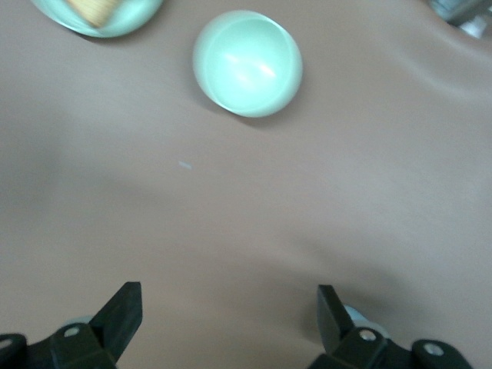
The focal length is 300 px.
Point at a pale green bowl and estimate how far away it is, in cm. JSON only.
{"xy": [247, 58], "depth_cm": 44.9}
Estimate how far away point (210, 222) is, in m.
0.477
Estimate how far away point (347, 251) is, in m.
0.486
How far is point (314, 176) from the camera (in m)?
0.475
